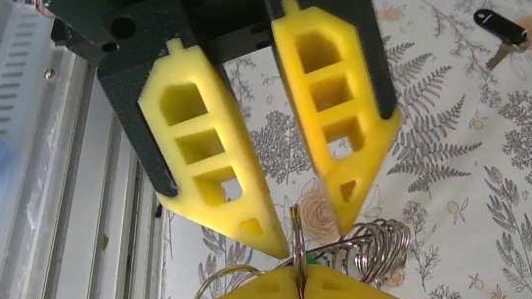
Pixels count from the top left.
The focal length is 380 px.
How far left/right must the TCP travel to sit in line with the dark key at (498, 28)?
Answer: Right: 17.9 centimetres.
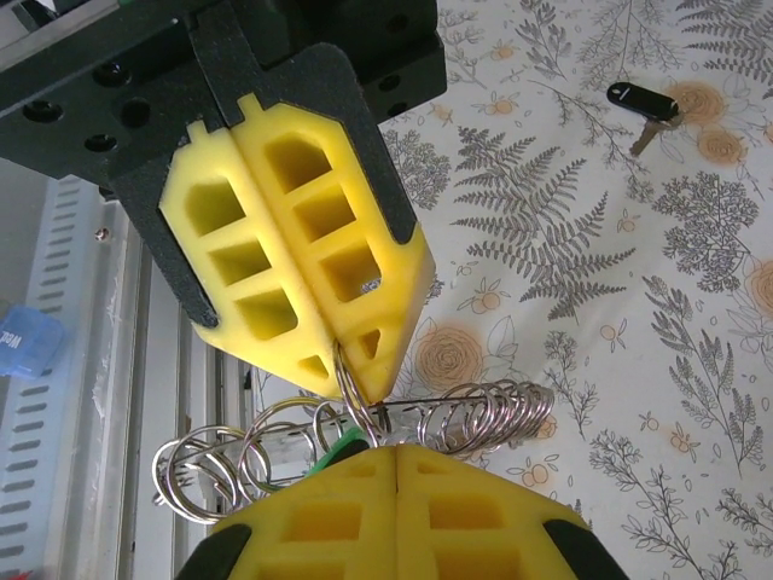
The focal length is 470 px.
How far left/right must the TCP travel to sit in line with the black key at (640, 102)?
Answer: Right: 17.6 centimetres.
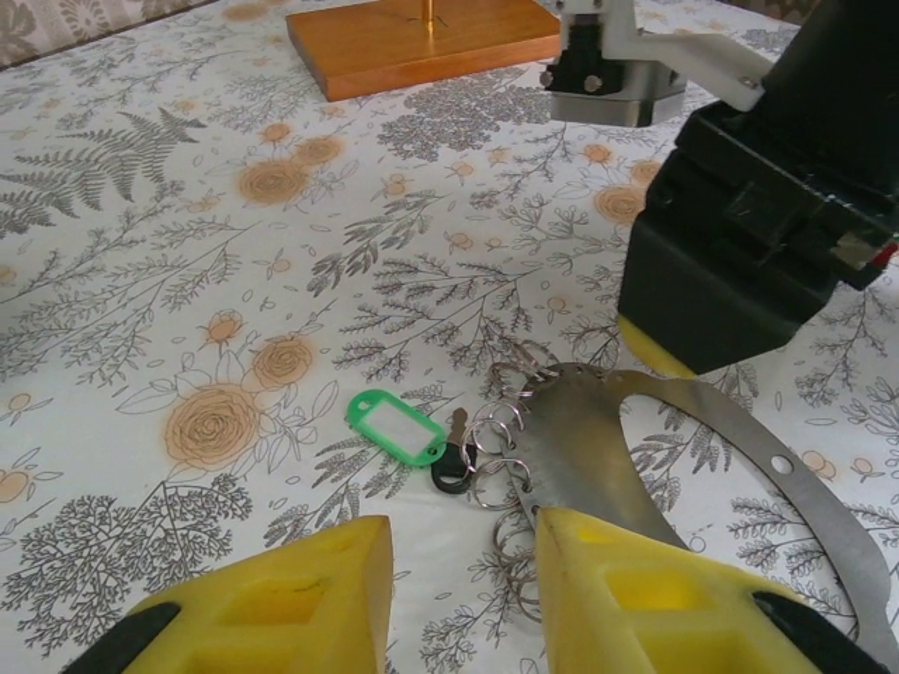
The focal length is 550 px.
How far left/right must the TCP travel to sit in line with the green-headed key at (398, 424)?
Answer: Left: 2.6 centimetres.
